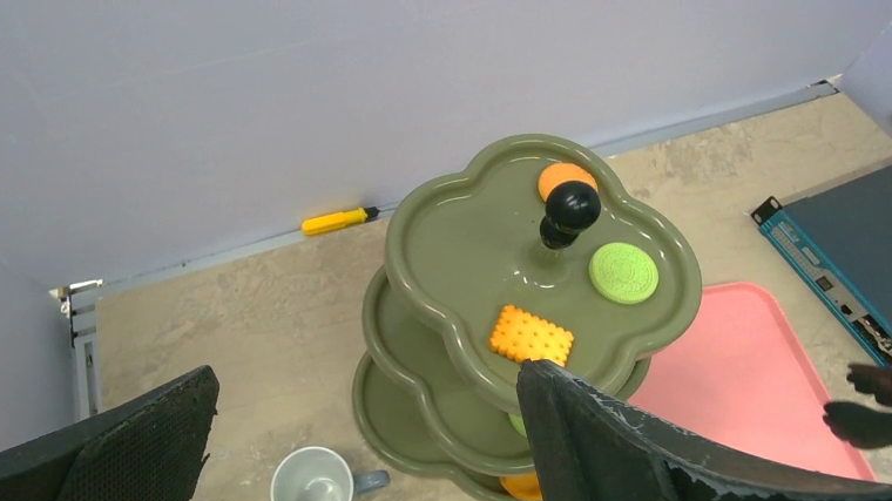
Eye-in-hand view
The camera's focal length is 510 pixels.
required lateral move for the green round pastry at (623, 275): right
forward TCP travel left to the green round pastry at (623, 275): 145mm
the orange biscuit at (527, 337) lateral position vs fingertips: right by 84mm
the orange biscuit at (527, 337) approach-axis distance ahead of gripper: 101mm
